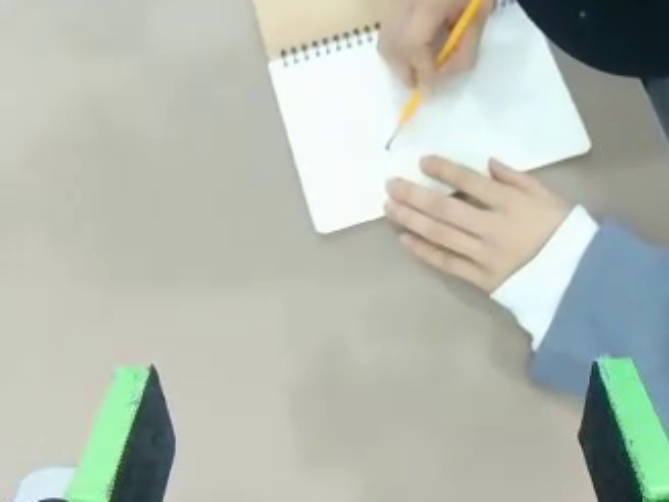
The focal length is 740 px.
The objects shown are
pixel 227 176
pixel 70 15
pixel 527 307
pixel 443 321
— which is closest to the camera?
pixel 527 307

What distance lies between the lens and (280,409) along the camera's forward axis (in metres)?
0.50

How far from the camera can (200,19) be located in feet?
1.86

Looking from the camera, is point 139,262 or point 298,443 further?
point 139,262

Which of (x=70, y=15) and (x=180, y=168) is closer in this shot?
(x=180, y=168)

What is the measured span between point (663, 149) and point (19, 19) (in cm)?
54.3

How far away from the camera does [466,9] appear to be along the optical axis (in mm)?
477

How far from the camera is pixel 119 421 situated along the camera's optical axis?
0.12m

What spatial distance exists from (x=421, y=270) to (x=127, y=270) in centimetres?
21.2

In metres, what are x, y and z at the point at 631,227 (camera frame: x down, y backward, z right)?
(-0.015, -0.501, 0.211)

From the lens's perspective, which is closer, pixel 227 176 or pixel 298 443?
pixel 298 443

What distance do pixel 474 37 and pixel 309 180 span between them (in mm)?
154

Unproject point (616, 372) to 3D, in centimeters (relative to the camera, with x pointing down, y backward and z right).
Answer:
(2.2, -12.4, 5.0)

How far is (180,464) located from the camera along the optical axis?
0.49m

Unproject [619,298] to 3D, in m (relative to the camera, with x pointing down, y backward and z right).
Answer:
(0.032, -0.443, 0.178)

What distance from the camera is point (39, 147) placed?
1.826 feet

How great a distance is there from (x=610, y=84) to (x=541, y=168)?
0.09 meters

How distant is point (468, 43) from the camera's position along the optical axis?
493 millimetres

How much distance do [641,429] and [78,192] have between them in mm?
506

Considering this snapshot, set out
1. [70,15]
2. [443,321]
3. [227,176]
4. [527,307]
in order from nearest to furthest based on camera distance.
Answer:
[527,307]
[443,321]
[227,176]
[70,15]

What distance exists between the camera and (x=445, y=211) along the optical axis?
1.582ft

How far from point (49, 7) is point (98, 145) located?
5.75 inches

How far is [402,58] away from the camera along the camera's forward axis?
48.8 cm
